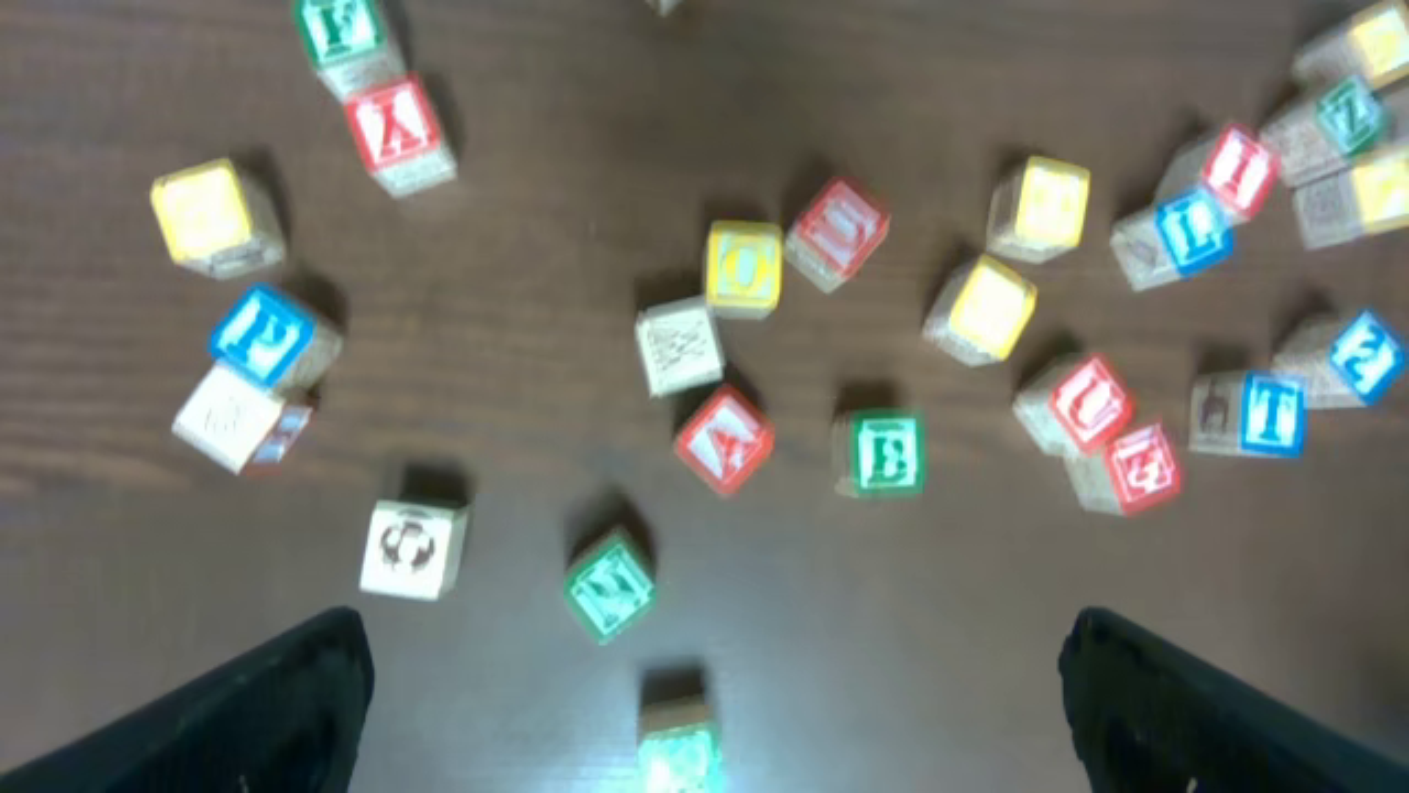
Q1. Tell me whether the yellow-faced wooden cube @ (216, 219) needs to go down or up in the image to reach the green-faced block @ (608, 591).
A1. down

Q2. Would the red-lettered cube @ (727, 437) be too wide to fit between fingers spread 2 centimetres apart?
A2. yep

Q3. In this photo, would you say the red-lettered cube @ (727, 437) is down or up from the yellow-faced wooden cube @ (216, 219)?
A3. down

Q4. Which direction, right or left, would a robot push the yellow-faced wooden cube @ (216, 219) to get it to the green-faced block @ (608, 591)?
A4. right

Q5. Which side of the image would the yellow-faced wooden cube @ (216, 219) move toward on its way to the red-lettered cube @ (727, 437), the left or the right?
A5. right

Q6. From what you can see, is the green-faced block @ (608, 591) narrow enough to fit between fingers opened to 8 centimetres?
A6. yep

